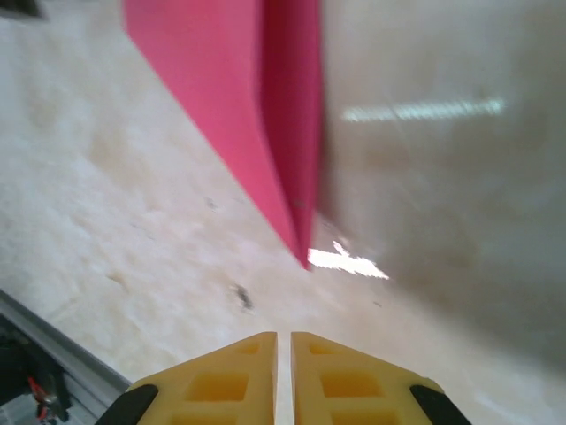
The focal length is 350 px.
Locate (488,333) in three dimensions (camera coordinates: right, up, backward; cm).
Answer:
(5.5, -3.1, -9.2)

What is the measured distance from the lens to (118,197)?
0.19 metres

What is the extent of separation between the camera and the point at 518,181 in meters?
0.08

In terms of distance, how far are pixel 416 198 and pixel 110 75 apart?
0.502ft

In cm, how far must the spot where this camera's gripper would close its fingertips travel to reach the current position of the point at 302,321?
3.9

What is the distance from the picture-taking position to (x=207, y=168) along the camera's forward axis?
0.14 m

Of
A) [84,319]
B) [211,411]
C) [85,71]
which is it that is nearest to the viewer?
[211,411]

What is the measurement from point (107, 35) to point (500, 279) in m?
0.18

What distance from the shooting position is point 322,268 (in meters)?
0.12

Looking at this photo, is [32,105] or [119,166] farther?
[32,105]

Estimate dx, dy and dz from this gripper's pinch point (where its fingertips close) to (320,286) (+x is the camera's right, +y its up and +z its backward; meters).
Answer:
(0.012, 0.011, -0.029)

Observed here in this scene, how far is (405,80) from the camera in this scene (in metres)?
0.09

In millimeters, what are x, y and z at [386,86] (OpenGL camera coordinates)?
(28, 35, -92)

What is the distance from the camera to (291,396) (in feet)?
0.48

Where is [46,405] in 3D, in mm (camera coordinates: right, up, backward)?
(-261, -208, -380)

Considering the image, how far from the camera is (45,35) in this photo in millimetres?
194

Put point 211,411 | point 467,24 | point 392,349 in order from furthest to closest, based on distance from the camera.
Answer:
point 392,349 > point 467,24 > point 211,411

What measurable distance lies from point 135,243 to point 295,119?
130 mm

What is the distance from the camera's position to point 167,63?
140mm

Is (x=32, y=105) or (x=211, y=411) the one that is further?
(x=32, y=105)

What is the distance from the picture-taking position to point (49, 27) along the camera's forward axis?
0.622 feet

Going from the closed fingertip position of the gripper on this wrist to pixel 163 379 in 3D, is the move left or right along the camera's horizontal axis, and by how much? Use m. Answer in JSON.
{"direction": "left", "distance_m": 0.024}

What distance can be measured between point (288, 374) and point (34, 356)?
36.0 cm

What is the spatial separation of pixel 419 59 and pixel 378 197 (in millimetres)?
37

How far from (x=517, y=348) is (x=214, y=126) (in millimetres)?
119

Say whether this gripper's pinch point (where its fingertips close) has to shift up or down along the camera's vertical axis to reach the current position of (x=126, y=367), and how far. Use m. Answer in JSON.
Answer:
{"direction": "down", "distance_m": 0.072}

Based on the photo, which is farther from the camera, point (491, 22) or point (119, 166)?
point (119, 166)
